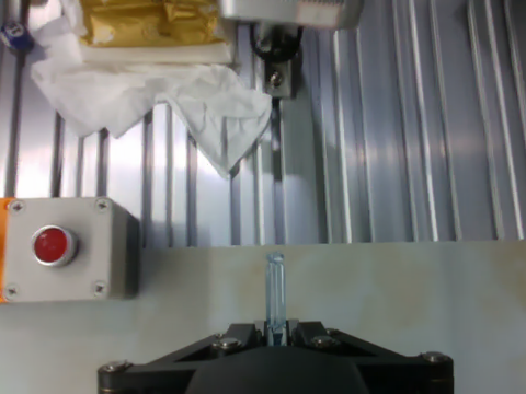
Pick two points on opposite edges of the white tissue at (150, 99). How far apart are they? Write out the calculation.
True span ≈ 21.5 cm
Opposite edges: (34, 65), (260, 133)
Span in the image = √((260 - 34)² + (133 - 65)²) = 236 px
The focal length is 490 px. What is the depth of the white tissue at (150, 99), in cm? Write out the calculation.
Distance = focal length × true span / span in the image = 490 × 21.5 / 236 = 44.6 cm
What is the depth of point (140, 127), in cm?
46.3
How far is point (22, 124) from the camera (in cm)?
45.7
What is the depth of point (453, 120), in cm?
48.0
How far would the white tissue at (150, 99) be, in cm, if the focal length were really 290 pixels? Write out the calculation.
Distance = focal length × true span / span in the image = 290 × 21.5 / 236 = 26.4 cm
